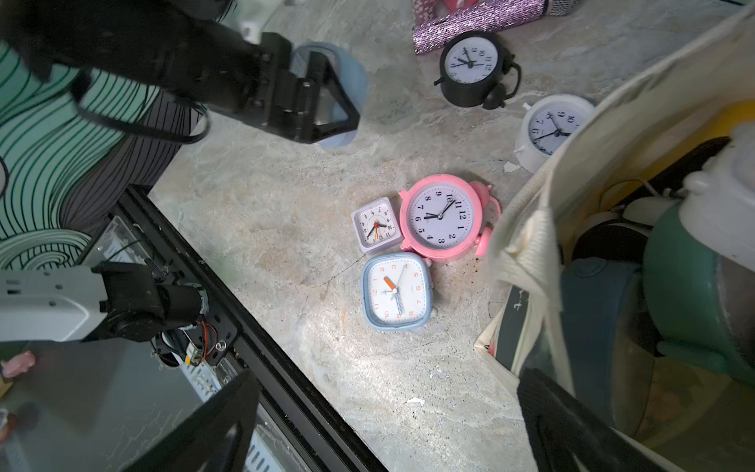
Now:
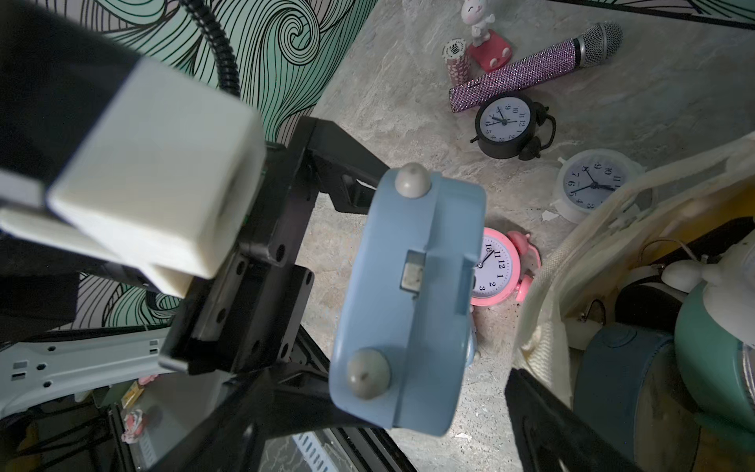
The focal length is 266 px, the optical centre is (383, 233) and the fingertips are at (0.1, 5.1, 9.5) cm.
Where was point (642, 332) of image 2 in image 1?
[612, 263]
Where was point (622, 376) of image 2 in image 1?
[597, 305]
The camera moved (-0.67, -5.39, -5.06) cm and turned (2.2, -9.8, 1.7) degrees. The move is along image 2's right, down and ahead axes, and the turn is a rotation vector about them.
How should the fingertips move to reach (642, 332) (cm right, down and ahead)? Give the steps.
Same point in image 1: (612, 263)
Lens distortion: small
Corrected for the turn = (612, 263) rotated by (-2.2, 9.8, -1.7) degrees = (709, 271)
Shift in x = 709 − 642 = 67 px
Pixels from centre = 709 − 383 = 326 px
Depth = (focal length × move right − pixels from centre × move ahead) ÷ shift = (266 × (-0.67) − 326 × (-5.06)) ÷ 67 = (-178.22 − (-1649.56)) ÷ 67 = 1471.34 ÷ 67 = 22.0 cm
Right of the camera ≈ 21.5 cm
Down from the camera ≈ 7.7 cm
From the fingertips = (right, down, depth) − fingertips = (21.5, 7.7, 22.0) − (0.1, 5.1, 9.5) = (21.4, 2.6, 12.5) cm
Would closing now pinch that exact spot? no
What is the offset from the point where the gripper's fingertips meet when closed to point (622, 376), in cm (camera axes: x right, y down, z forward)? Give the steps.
Same point in image 1: (597, 305)
Lens distortion: small
Corrected for the turn = (597, 305) rotated by (-2.2, 9.8, -1.7) degrees = (691, 322)
Shift in x = 691 − 622 = 69 px
Pixels from centre = 691 − 383 = 308 px
Depth = (focal length × move right − pixels from centre × move ahead) ÷ shift = (266 × (-0.67) − 308 × (-5.06)) ÷ 69 = (-178.22 − (-1558.48)) ÷ 69 = 1380.26 ÷ 69 = 20.0 cm
Right of the camera ≈ 18.0 cm
Down from the camera ≈ 10.1 cm
From the fingertips = (right, down, depth) − fingertips = (18.0, 10.1, 20.0) − (0.1, 5.1, 9.5) = (17.9, 5.0, 10.5) cm
Would closing now pinch that exact spot? no
